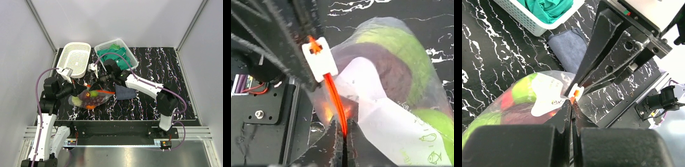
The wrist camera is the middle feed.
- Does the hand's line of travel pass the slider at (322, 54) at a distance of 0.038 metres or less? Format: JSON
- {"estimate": false}
